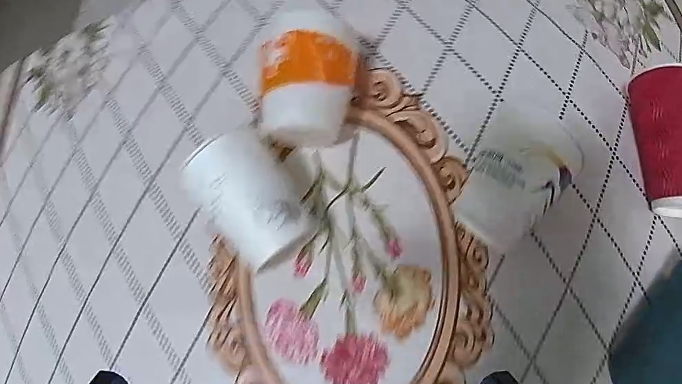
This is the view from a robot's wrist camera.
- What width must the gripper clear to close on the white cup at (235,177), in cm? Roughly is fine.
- It's about 6 cm across.
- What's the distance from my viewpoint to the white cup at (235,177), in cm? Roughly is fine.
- The depth is 27 cm.
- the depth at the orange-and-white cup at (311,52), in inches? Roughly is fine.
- Its depth is about 11 in.
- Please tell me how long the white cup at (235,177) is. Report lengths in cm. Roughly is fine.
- It's 9 cm long.
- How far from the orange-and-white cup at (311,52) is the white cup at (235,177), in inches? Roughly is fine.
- Approximately 4 in.
